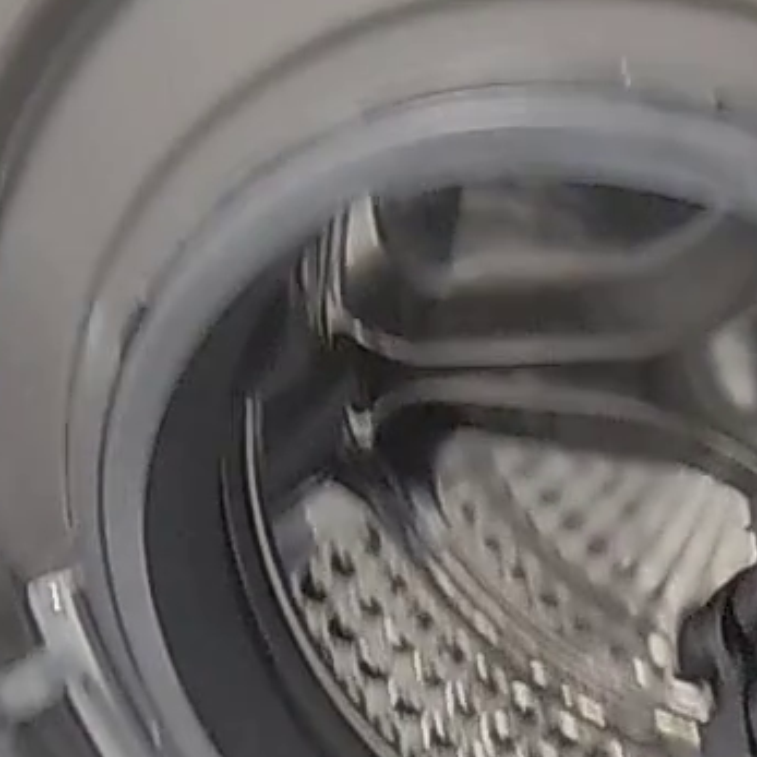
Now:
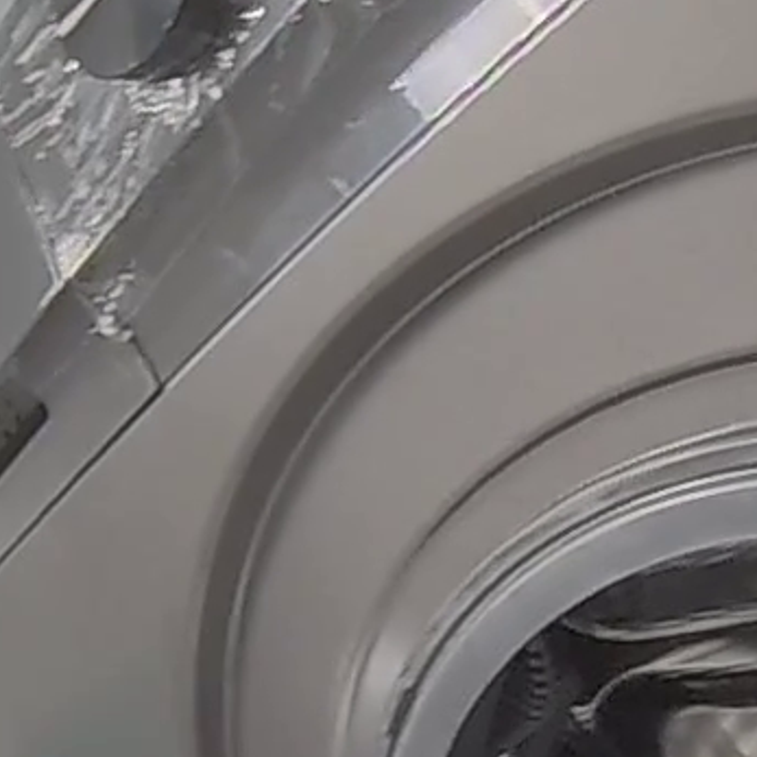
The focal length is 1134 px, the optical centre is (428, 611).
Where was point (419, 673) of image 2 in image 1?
[159, 285]
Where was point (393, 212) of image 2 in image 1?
out of view
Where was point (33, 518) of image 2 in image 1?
out of view
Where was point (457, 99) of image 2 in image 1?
out of view
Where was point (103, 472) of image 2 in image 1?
out of view
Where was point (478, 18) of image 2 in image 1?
out of view
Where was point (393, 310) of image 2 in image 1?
out of view
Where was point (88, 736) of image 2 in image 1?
out of view
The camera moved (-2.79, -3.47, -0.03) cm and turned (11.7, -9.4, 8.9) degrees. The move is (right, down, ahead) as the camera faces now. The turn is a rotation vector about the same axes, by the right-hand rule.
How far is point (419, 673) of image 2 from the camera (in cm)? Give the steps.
Same point in image 1: (159, 285)
Lens distortion: too large to triangulate
Depth by eye ~ 32.2 cm
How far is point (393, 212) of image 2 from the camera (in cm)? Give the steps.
Same point in image 1: out of view, so can't triangulate
Depth by eye ~ 25.8 cm
